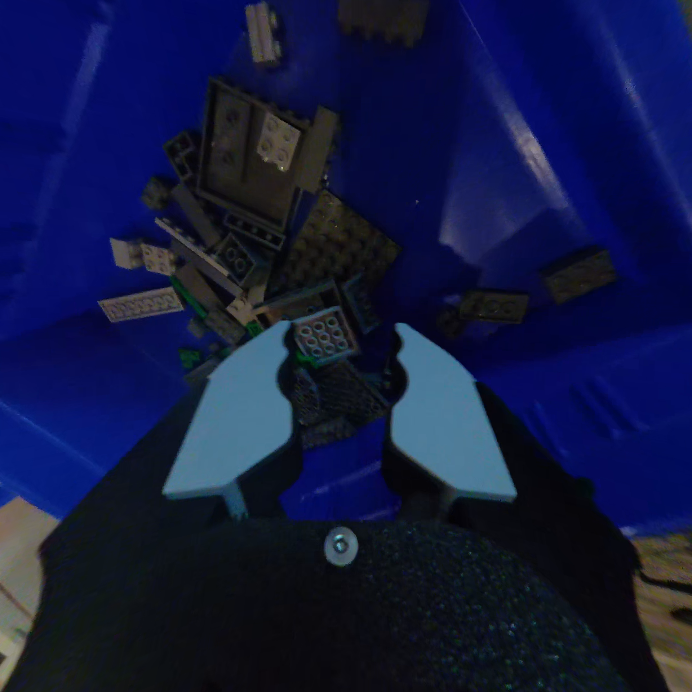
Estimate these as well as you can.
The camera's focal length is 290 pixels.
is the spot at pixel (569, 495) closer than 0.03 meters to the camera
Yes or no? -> No.
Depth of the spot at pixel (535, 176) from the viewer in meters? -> ~0.125 meters.
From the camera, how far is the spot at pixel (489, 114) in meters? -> ~0.118 meters.
